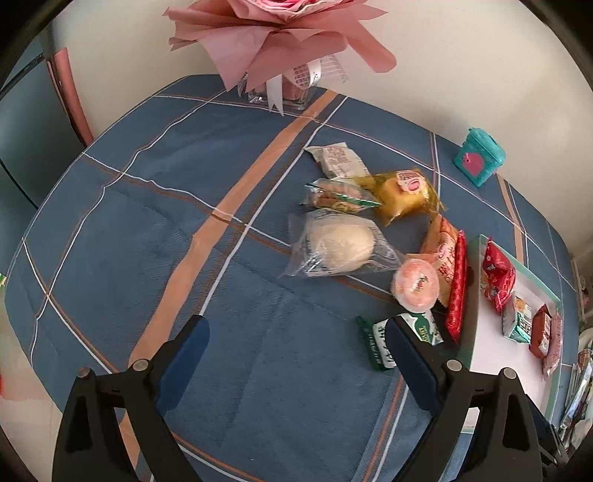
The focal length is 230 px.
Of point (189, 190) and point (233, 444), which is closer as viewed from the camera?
point (233, 444)

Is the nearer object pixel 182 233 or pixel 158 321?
pixel 158 321

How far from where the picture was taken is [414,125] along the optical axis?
0.364 metres

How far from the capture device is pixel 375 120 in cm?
34.5

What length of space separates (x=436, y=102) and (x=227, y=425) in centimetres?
58.1

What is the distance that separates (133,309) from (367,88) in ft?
1.729

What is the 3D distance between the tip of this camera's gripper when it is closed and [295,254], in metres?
0.071

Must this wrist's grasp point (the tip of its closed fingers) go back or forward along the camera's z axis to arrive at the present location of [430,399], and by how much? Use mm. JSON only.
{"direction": "back", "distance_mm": 73}

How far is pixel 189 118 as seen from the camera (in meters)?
0.310

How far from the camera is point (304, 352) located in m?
0.175

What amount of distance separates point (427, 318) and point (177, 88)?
25.02 inches

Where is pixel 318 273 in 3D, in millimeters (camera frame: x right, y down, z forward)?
(18, 14, 172)

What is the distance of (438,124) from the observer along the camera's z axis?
1.143ft

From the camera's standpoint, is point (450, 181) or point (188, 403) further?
point (450, 181)

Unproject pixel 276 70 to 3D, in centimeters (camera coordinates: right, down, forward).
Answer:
(-2.3, -21.9, 20.4)

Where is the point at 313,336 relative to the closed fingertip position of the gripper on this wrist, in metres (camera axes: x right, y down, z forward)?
(0.015, 0.033, 0.051)

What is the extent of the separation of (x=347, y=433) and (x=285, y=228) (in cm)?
20.1

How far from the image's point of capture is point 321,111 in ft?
1.109

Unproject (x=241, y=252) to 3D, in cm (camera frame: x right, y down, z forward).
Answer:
(-5.0, -0.2, 20.9)

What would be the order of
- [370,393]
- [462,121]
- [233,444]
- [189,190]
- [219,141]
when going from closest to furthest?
1. [233,444]
2. [370,393]
3. [189,190]
4. [219,141]
5. [462,121]

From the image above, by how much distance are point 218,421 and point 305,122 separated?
0.392 metres

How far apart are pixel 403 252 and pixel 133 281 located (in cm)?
28.0

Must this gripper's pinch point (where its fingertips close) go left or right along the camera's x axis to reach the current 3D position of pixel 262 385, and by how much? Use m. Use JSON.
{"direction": "left", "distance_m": 0.026}

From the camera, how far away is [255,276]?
7.87 inches

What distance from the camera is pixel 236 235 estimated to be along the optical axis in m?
0.216

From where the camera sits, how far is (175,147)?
27.1cm

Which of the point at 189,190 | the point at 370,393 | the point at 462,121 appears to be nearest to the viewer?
the point at 370,393
